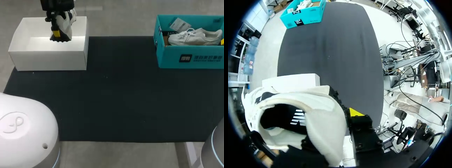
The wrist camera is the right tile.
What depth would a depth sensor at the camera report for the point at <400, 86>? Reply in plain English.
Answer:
Roughly 99.3 cm from the viewpoint.
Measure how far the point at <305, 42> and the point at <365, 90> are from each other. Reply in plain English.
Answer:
I get 47.3 cm.
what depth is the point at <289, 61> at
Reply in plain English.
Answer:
I'd estimate 35.2 cm.
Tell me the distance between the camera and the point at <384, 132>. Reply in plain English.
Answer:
Depth: 123.4 cm.
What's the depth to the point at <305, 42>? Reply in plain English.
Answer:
Roughly 37.0 cm.
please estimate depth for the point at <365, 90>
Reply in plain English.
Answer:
It's roughly 42.2 cm from the lens.
